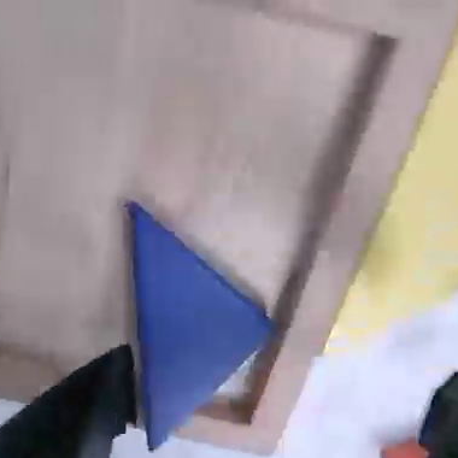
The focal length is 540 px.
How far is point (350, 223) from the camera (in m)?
0.134
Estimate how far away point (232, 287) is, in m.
0.137
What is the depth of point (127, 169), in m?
0.129
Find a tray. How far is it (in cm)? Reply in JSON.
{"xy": [71, 157], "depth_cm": 12.8}
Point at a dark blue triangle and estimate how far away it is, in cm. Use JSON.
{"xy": [186, 319], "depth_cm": 13.5}
